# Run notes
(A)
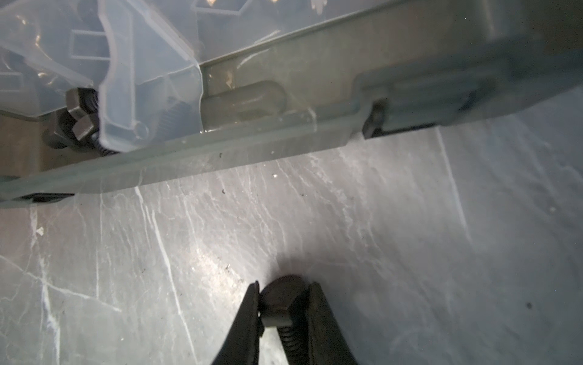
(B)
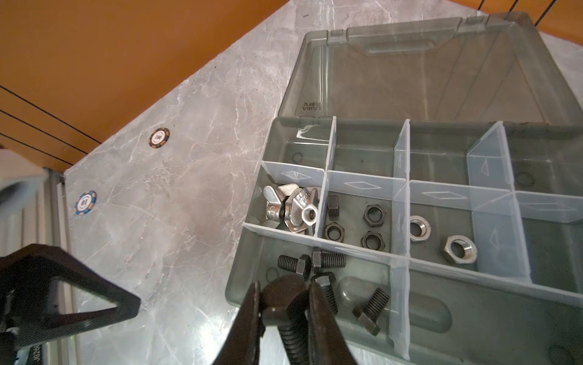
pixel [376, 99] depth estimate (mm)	287
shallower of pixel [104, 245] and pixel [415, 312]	pixel [415, 312]
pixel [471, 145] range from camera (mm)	214
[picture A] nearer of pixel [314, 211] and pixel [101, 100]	pixel [101, 100]
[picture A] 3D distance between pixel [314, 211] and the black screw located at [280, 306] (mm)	42
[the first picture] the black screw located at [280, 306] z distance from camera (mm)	82
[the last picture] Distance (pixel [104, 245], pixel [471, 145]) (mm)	491
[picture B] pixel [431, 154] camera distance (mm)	237
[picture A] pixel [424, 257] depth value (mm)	89
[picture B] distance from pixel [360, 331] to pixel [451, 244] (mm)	118
